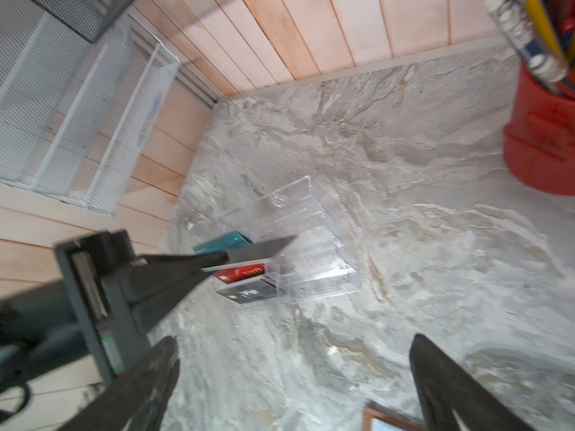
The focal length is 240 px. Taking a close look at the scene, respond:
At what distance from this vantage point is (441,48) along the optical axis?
32.4 centimetres

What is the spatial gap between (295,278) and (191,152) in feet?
1.66

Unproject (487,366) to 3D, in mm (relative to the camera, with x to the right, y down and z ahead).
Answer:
(171, 120, 204)

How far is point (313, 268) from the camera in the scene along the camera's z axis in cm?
32.7

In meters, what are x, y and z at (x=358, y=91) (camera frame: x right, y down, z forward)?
(0.112, -0.183, 0.373)

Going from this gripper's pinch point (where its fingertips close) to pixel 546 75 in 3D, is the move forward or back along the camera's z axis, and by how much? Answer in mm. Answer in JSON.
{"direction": "forward", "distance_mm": 18}

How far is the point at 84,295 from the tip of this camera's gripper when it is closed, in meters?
0.15

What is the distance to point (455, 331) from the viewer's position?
223 mm

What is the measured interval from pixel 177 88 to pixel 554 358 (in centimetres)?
76.8

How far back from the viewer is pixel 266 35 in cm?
43.2

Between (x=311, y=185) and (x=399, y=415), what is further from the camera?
(x=311, y=185)

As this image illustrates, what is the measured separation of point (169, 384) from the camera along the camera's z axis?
0.285 ft

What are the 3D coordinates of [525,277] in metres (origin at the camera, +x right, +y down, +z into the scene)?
(0.207, 0.050, 0.206)

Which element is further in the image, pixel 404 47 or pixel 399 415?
pixel 404 47

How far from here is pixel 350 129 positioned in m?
0.36

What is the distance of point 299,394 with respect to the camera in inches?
11.37

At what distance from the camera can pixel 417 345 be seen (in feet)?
0.30

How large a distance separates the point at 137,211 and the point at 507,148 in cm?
69.3

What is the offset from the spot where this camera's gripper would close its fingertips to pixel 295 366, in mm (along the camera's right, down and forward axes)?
(9, 127, 208)

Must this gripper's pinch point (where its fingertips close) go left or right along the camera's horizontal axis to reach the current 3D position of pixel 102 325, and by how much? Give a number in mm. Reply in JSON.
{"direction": "left", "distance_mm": 120}

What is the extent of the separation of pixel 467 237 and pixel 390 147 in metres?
0.14

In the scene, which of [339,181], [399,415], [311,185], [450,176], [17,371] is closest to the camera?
[17,371]

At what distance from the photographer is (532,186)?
0.715 ft

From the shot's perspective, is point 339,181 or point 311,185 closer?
point 339,181

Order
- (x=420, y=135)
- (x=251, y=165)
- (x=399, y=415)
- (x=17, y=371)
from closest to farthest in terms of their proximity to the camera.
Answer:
(x=17, y=371) → (x=399, y=415) → (x=420, y=135) → (x=251, y=165)

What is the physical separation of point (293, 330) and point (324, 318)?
4.8 cm

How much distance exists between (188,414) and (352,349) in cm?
28.9
